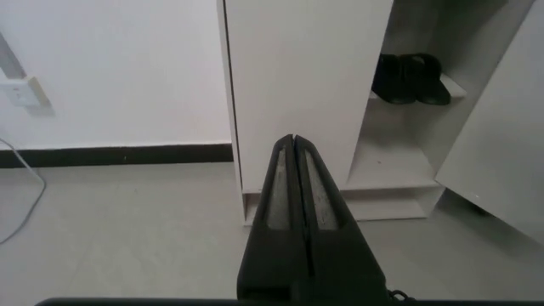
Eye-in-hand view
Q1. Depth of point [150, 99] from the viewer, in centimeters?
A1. 82.8

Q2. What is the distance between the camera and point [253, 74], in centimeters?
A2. 47.6

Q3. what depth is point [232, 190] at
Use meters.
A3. 0.890

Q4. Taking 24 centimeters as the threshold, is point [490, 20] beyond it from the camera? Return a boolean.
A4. true

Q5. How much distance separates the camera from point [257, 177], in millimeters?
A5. 637

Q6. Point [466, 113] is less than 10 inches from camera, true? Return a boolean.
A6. false

